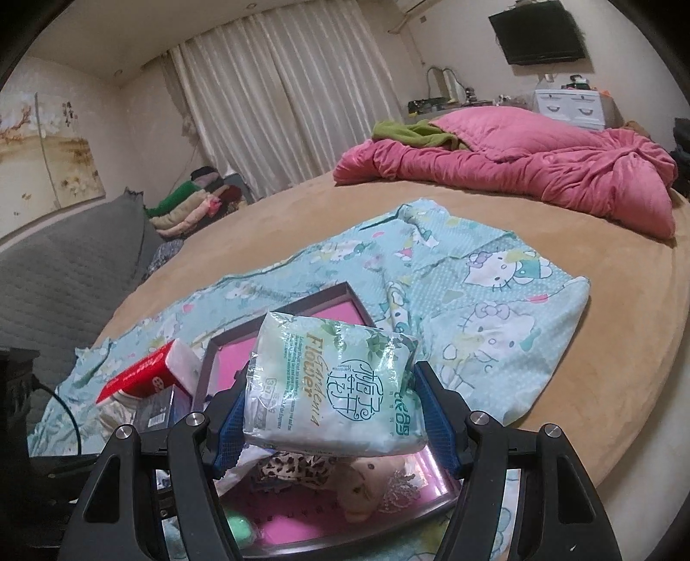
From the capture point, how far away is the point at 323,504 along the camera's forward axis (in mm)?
160

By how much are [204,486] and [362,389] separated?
0.216 feet

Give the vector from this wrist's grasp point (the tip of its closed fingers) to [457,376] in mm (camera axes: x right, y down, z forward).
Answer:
(104, 37, 86)

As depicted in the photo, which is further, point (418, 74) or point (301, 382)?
point (418, 74)

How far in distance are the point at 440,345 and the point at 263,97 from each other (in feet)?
9.712

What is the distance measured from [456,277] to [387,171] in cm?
69.4

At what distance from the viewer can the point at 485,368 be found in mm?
214

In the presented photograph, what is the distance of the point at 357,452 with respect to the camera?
0.283 feet

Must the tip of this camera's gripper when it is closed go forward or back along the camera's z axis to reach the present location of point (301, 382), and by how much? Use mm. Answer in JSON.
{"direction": "back", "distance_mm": 38}

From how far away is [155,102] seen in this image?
1.775 metres

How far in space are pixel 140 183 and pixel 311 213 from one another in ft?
7.590

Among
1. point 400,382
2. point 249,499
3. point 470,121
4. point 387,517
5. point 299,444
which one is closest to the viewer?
point 299,444

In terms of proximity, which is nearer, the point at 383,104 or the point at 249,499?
the point at 249,499

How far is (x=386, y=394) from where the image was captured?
0.323ft

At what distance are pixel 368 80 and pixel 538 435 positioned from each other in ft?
11.036

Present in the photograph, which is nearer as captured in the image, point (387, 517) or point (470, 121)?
point (387, 517)

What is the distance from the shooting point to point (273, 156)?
2473 mm

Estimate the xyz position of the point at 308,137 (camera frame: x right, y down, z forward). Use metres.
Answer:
(-0.338, -1.688, 2.473)

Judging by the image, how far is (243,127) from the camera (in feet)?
7.286

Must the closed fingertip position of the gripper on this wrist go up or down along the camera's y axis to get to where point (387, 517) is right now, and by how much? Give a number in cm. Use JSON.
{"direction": "down", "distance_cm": 10.7}

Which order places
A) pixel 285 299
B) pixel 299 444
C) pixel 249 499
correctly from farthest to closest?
pixel 285 299
pixel 249 499
pixel 299 444

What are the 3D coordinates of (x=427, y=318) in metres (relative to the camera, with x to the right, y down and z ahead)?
(0.101, 0.027, 0.296)

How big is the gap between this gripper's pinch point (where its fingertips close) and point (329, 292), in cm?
24.7

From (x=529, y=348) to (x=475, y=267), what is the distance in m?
0.164

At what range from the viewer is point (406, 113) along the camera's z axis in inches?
102.16

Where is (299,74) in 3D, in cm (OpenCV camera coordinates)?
(-43.4, -234.7, 209.3)

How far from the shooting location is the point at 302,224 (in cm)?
80.5
